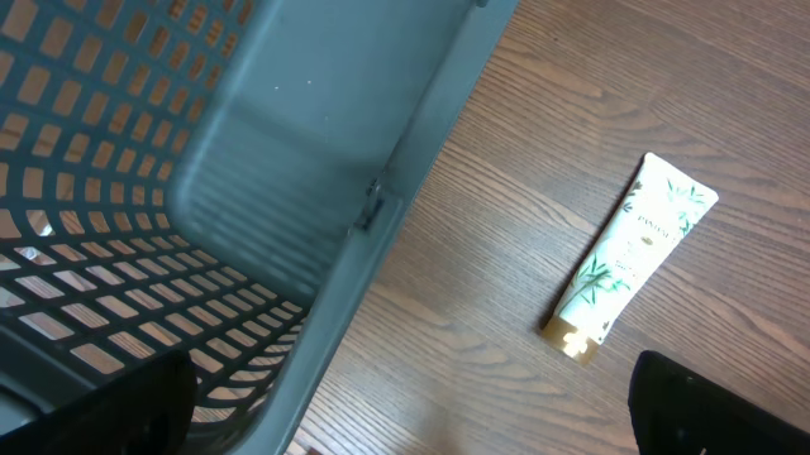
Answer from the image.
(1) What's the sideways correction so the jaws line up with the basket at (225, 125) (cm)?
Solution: 20.6 left
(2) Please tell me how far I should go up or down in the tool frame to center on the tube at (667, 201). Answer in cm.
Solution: 7.6 down
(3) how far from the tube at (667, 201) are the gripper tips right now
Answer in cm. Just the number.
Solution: 39.2
